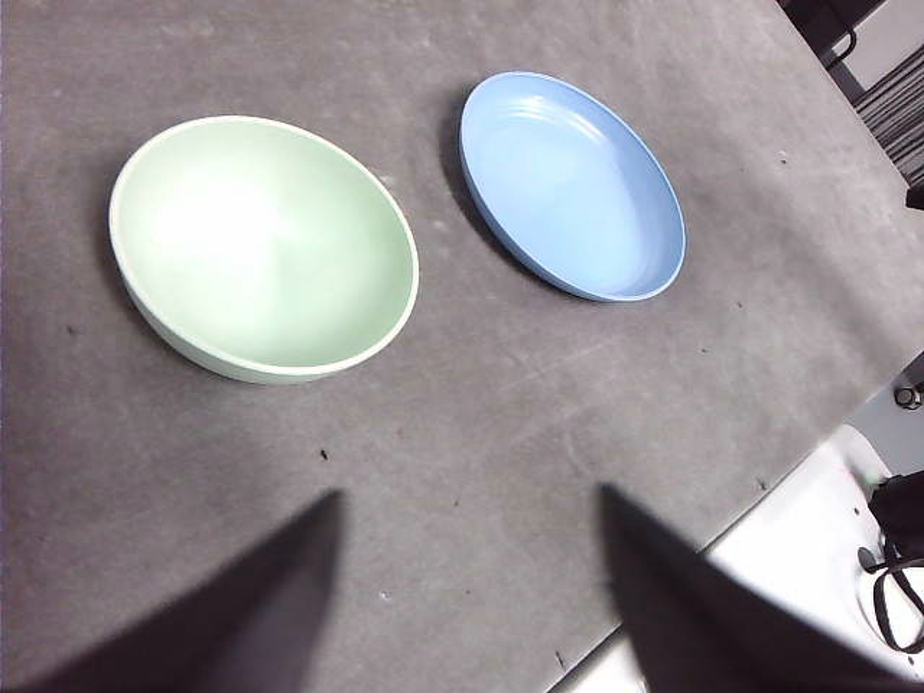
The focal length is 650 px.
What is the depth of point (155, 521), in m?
0.273
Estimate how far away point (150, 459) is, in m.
0.283
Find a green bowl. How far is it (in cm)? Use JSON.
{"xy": [267, 253], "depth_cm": 34.3}
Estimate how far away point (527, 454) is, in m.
0.382
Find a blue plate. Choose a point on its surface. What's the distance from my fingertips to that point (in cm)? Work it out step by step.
Where the fingertips would meet: at (478, 505), depth ≈ 12.3 cm
Blue plate: at (569, 188), depth ≈ 50.7 cm
Ahead = object depth - fingertip depth = 50.7 - 12.3 = 38.4 cm
Right of the fingertips ≈ 7.4 cm
Down from the fingertips ≈ -15.3 cm
Total distance = √(ahead² + right² + down²) = √(38.4² + 7.4² + (-15.3)²) = 42.0 cm
